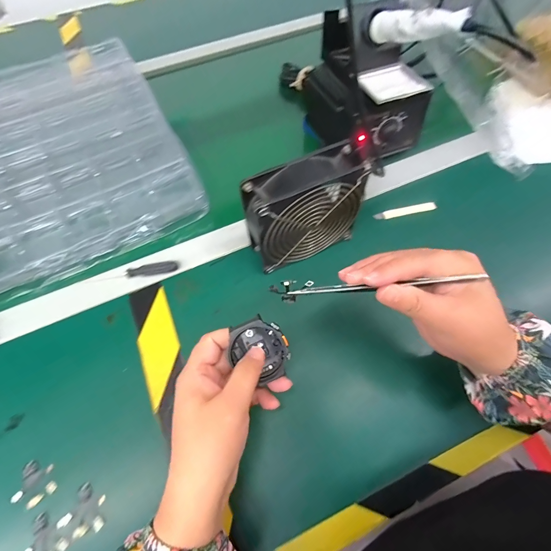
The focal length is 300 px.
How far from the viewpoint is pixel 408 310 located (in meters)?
0.206

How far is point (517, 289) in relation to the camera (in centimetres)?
57.4

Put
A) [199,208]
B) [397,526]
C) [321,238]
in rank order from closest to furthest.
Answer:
[397,526] → [321,238] → [199,208]

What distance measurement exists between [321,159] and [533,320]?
8.80 inches

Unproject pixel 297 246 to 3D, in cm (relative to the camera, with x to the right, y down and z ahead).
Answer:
(2.4, -3.2, 33.2)

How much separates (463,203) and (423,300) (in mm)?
482

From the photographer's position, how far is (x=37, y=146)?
18.21 inches

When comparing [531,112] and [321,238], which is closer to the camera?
[321,238]

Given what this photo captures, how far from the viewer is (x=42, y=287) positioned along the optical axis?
0.378 m

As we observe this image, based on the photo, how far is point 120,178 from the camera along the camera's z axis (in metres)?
0.420

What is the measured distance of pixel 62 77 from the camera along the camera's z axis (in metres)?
0.546

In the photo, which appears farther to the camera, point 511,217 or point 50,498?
point 511,217

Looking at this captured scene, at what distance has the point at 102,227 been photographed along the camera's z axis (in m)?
0.383

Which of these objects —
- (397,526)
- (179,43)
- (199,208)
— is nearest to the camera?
(397,526)

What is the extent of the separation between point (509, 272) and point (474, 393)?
0.444 m

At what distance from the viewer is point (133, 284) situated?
355 mm

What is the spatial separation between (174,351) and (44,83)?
0.572 meters

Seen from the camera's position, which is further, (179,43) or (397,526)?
(179,43)

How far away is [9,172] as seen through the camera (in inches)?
17.49

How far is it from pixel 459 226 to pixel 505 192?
110mm

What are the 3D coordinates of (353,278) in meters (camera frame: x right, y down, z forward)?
(0.055, 0.002, 0.212)

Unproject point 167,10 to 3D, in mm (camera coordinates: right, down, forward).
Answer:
(-235, -576, 645)

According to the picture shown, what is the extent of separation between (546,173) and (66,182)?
0.699 meters
